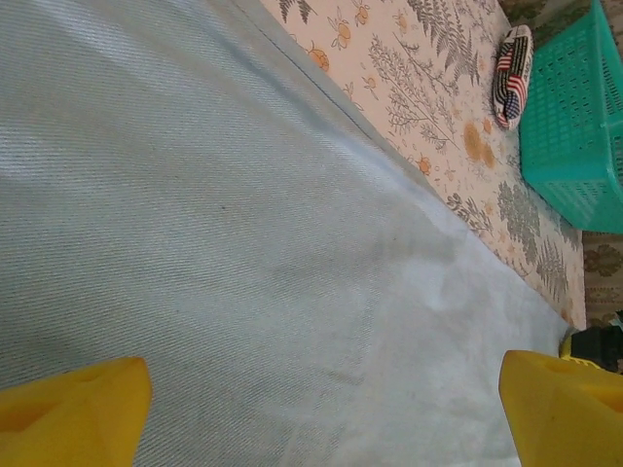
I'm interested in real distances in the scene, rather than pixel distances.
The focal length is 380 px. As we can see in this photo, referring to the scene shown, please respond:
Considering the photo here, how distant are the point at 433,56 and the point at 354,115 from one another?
16.3 centimetres

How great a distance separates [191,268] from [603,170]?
47.6 centimetres

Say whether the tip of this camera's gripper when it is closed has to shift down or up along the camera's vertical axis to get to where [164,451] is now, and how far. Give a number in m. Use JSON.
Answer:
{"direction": "down", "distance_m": 0.059}

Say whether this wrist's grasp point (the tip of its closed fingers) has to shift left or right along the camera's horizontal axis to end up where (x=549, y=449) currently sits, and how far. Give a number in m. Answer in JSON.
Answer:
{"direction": "right", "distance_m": 0.045}

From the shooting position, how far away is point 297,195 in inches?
9.04

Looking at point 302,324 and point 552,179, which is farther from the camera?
point 552,179

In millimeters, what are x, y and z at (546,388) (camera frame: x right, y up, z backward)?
(46, -31, -75)

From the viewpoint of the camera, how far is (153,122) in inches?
6.80

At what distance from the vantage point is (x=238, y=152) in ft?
0.667

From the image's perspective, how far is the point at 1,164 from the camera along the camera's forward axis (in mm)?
133

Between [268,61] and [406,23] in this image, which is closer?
[268,61]

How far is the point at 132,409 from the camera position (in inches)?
3.46

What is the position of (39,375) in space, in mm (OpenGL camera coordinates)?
(-98, -50, -134)

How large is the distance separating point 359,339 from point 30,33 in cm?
23.0

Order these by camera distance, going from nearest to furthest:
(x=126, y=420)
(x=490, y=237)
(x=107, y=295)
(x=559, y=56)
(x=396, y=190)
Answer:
(x=126, y=420)
(x=107, y=295)
(x=396, y=190)
(x=490, y=237)
(x=559, y=56)

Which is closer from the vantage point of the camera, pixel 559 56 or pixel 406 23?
pixel 406 23

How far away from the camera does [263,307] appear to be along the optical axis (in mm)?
203

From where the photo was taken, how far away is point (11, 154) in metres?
0.136

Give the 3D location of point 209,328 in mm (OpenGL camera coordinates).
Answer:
(-50, -45, -181)

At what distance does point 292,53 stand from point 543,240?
497 mm

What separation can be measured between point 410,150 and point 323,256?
0.477 ft

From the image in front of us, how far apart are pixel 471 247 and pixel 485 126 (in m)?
0.163

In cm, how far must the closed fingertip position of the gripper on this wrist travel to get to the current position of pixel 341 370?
15.4

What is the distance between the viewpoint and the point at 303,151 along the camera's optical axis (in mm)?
237

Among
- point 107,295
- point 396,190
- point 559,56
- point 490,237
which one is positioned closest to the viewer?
point 107,295

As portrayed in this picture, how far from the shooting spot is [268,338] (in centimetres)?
20.3

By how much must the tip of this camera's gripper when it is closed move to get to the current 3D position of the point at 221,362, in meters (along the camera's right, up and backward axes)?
(-0.047, -0.028, -0.089)
